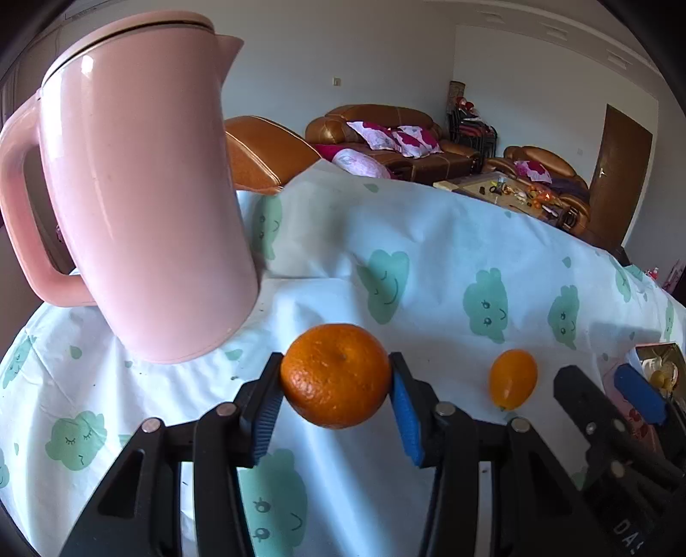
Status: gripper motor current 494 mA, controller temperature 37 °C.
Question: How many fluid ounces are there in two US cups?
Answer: 16 US fluid ounces

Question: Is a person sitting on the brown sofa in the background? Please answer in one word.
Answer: No

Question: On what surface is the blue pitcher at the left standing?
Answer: The pitcher is pink rather than blue, and it stands on a white cloth with green designs.

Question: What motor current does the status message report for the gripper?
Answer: The reported gripper motor current is 494 mA.

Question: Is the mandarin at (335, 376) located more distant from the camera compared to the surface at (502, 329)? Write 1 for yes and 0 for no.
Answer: 0

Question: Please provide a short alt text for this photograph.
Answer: A black gripper is positioned around a round orange fruit on a patterned cloth, with a living room in the background.

